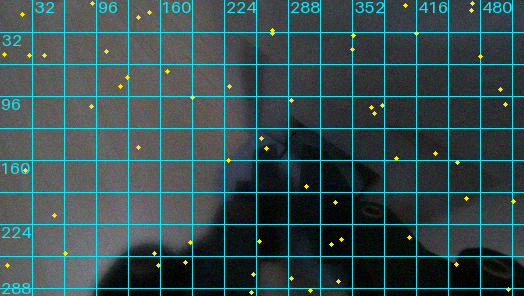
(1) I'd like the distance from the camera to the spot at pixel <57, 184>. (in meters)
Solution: 0.120 m
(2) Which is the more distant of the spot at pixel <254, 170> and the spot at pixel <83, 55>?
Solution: The spot at pixel <83, 55>
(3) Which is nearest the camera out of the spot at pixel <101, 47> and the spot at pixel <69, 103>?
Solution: The spot at pixel <69, 103>
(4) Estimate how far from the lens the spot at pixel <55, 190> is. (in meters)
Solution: 0.119 m
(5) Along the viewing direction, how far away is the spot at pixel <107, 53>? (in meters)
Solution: 0.162 m
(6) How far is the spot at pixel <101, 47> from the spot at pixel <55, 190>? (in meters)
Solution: 0.093 m
